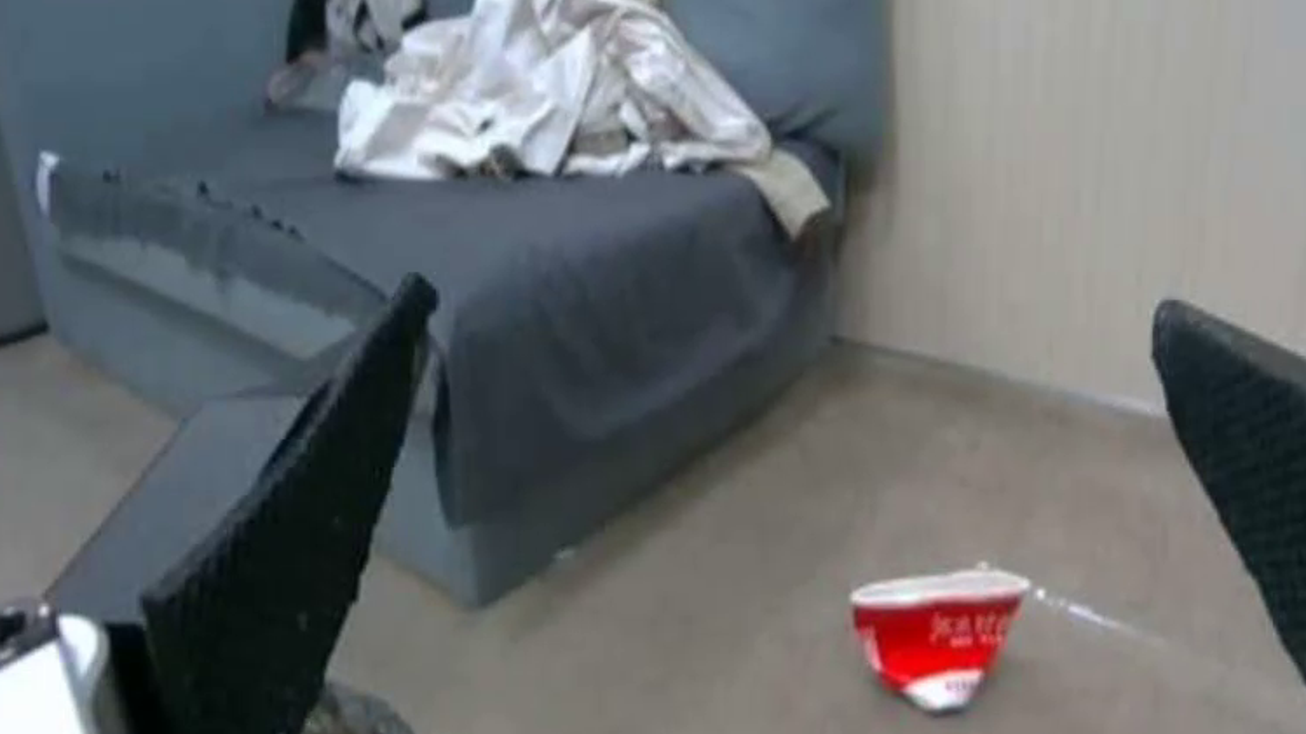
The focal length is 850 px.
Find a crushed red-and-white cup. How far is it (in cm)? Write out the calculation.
Pixel: (930, 632)
Opposite edges: (865, 653), (1007, 633)
Size in the image = sqrt((1007 - 865)^2 + (653 - 633)^2) = 143 px
Physical size: about 12.6 cm
Depth = focal length * physical size / size in the image = 850 * 12.6 / 143 = 74.9 cm
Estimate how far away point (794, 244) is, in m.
1.149
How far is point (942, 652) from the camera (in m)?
0.735
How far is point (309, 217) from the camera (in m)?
0.963
